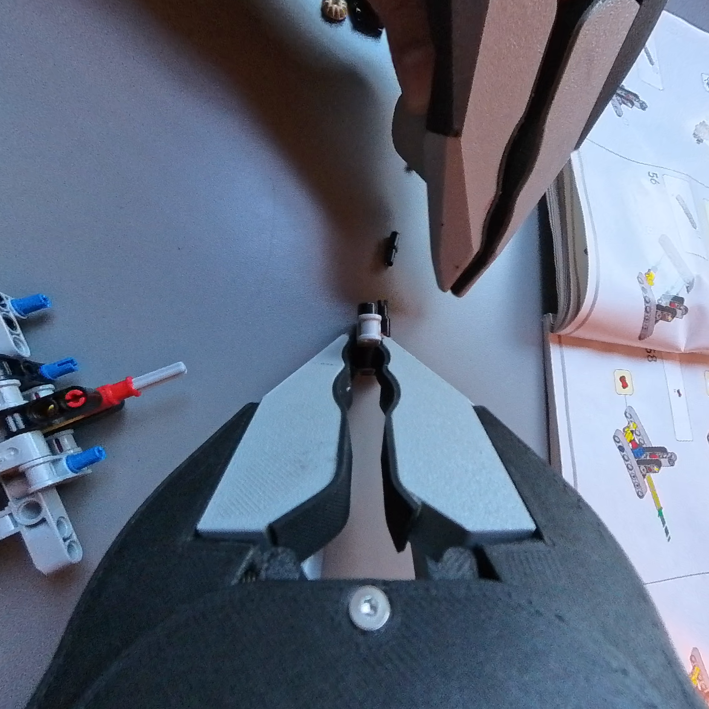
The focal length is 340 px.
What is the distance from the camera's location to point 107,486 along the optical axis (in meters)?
0.12

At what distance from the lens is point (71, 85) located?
0.14m

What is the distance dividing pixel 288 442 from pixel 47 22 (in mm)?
194

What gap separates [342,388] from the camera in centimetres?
10.7

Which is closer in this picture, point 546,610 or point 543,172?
point 546,610

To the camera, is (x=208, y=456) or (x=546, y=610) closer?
(x=546, y=610)

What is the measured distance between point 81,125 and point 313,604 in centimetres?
18.6

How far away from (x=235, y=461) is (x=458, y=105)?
112 mm

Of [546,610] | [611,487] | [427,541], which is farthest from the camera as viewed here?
[611,487]

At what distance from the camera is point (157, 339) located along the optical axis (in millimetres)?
135

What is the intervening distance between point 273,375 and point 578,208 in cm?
17.3

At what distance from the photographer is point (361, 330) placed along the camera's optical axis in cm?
11.3

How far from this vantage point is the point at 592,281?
6.43 inches

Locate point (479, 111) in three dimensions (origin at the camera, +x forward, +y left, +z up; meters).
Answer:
(0.103, -0.037, 0.070)

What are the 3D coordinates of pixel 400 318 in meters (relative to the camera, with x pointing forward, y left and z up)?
(0.164, -0.022, 0.016)

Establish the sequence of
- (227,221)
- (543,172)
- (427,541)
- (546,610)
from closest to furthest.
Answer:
(546,610), (427,541), (543,172), (227,221)

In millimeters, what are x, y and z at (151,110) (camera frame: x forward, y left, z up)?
(152, 84, 100)

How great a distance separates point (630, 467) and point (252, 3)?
0.30 metres

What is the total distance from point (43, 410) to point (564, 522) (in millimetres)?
137

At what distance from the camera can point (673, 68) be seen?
0.25 meters

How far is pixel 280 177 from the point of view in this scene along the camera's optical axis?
0.529 ft

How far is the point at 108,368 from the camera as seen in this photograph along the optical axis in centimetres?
12.9

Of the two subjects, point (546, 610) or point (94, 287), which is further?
point (94, 287)
